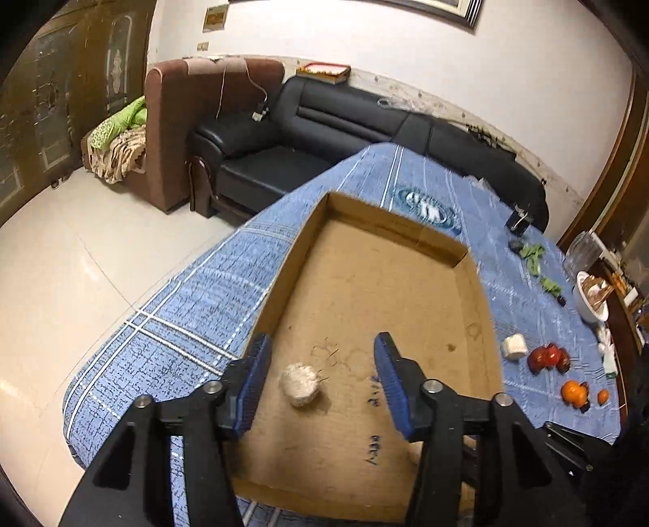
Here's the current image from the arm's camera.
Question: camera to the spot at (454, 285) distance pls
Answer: 292 mm

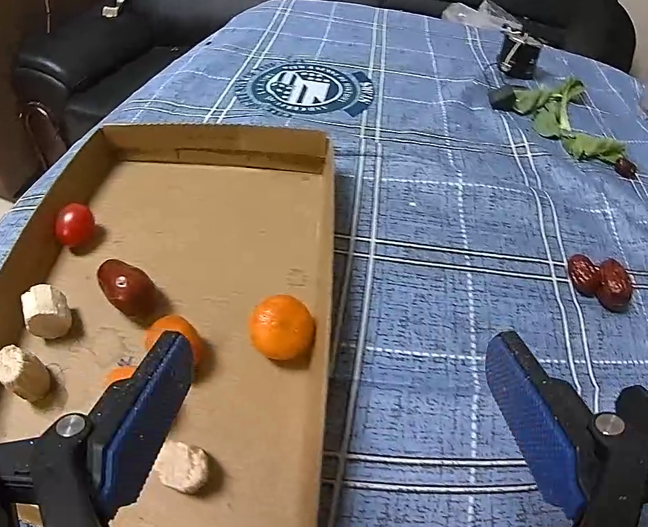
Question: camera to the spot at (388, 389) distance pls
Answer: 231 mm

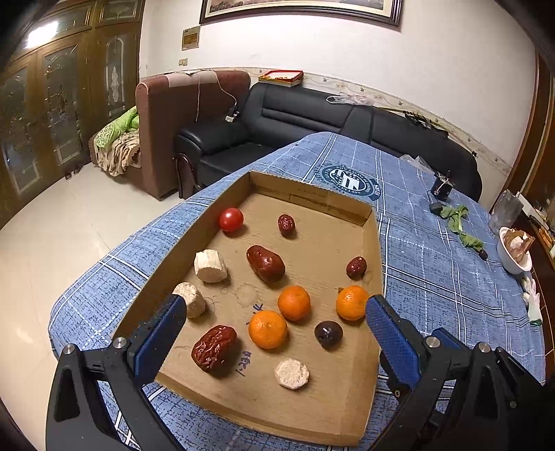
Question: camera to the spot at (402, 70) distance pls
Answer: 970 mm

